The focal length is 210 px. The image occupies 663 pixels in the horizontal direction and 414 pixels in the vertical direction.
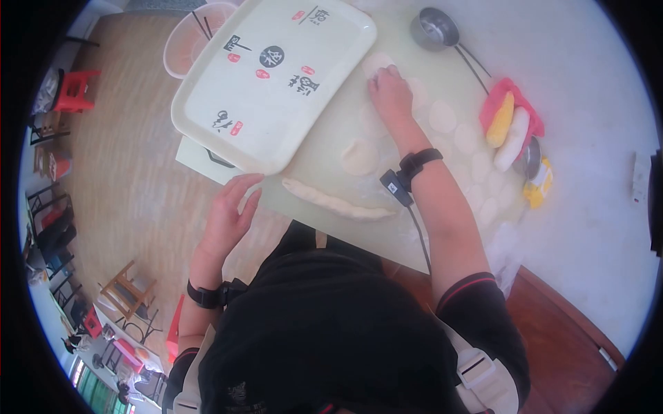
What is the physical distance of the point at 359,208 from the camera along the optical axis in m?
0.442

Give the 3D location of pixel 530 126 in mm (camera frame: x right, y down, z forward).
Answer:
(561, -230, 412)

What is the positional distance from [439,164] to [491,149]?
0.310 metres

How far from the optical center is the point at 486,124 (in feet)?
1.458

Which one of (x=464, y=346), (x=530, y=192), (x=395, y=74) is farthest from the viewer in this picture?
(x=530, y=192)

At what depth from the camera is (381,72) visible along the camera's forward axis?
0.329 meters

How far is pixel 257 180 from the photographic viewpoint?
311mm

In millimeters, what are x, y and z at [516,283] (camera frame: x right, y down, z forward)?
(544, 253, 463)

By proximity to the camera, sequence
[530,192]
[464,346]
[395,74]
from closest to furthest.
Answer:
[464,346] < [395,74] < [530,192]

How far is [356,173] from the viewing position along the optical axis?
1.410 feet

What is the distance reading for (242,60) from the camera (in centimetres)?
30.9

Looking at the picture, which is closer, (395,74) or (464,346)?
(464,346)

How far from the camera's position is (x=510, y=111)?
40.7cm

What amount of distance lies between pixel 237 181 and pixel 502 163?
62.9cm

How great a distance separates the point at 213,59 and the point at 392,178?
1.393ft

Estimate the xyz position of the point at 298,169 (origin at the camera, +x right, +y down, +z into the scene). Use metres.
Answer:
(-0.085, -0.065, 0.396)

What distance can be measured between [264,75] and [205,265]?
1.134ft

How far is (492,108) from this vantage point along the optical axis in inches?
17.20

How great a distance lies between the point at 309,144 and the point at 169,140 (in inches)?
43.35

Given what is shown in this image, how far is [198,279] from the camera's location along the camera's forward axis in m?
0.254

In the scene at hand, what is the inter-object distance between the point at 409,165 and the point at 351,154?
0.136 m
